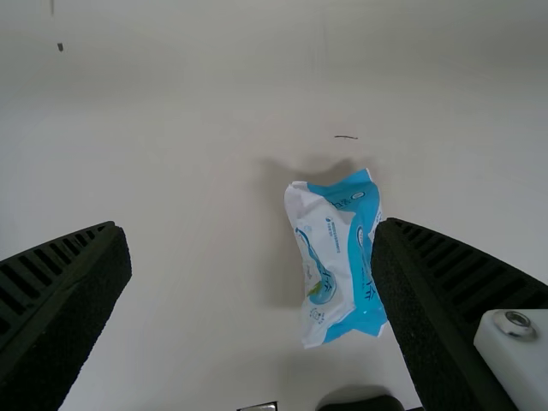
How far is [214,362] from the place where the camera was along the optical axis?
0.980 feet

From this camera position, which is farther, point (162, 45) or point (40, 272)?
point (162, 45)

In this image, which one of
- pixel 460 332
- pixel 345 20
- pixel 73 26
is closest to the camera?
pixel 460 332

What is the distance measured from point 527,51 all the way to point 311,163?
0.261 metres

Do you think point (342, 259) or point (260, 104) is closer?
point (342, 259)

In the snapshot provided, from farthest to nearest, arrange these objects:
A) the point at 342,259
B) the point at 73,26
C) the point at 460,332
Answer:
the point at 73,26
the point at 342,259
the point at 460,332

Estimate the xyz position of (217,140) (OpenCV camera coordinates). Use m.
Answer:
(-0.049, -0.052, 0.295)

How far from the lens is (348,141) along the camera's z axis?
315mm

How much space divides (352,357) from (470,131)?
0.836 ft

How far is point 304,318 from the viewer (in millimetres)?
268

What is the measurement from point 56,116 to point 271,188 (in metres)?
0.189

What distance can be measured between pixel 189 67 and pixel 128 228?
0.149 m

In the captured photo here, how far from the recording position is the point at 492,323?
0.205ft

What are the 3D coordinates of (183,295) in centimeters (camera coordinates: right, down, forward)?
(-7.9, 8.4, 29.3)

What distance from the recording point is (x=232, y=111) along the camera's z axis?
0.971 ft

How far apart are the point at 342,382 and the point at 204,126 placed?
0.898 ft

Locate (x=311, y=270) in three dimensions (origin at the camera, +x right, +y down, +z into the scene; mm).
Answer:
(33, 61, 292)

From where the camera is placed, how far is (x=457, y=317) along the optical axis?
7.2 cm

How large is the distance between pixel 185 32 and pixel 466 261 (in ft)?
0.942

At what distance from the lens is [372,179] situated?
320 millimetres

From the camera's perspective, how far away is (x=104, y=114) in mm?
278

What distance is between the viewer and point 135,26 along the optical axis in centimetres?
28.1

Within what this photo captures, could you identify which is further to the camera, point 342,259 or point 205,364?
point 205,364
